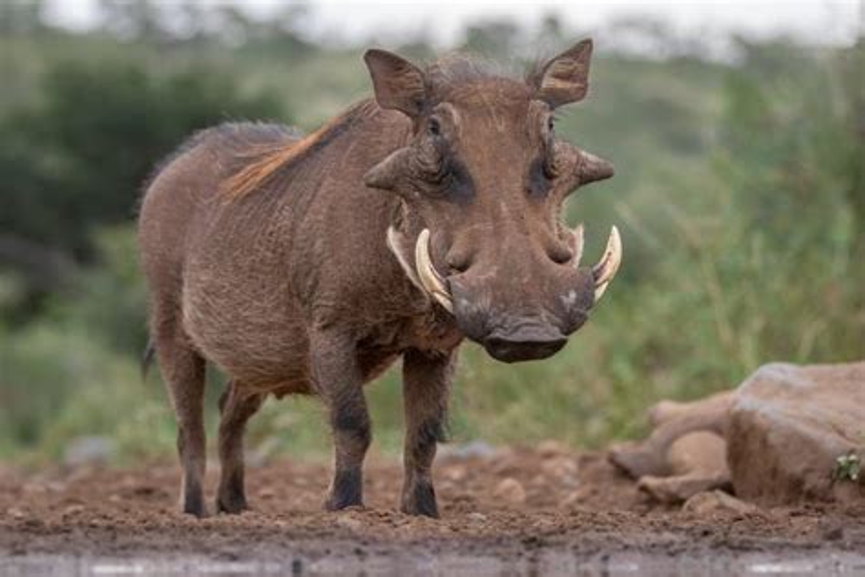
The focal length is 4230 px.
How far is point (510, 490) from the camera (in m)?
16.984
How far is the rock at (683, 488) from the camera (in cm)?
1553.9
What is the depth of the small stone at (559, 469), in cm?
1818.7
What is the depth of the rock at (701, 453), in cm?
1640.6
